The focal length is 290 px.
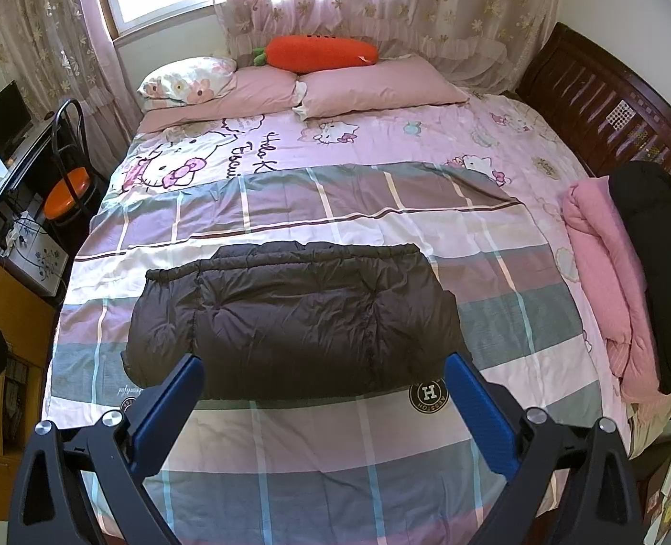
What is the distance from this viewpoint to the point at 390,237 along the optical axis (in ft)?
2.275

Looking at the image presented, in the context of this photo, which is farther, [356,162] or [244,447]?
[356,162]

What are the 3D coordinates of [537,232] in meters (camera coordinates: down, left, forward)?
(-0.120, -0.594, 0.709)

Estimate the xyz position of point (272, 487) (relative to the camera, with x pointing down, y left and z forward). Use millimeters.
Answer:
(398, 112, 427)

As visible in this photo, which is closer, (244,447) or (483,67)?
(244,447)

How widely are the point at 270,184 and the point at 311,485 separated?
74.0 cm

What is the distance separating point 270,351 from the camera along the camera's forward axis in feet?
1.403

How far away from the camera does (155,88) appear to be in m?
0.848

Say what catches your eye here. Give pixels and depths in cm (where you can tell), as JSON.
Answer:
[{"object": "pink garment", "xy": [603, 286]}, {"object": "dark garment", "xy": [665, 271]}, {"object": "checked cover", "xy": [427, 463], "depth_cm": 45.1}, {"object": "bed", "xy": [331, 510], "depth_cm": 40.5}, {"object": "black padded jacket", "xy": [290, 324], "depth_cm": 44.3}]

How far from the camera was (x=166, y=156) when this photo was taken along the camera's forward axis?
0.869 meters

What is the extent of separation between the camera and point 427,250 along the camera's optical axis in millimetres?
677

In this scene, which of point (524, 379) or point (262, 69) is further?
point (262, 69)

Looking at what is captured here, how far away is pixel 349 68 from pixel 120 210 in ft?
3.417

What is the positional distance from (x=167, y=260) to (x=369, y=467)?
2.118 feet

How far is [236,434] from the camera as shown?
47.7 centimetres

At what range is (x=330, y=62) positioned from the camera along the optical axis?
1030 millimetres

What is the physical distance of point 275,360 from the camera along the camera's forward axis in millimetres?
427

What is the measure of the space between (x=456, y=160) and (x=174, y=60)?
1.359m
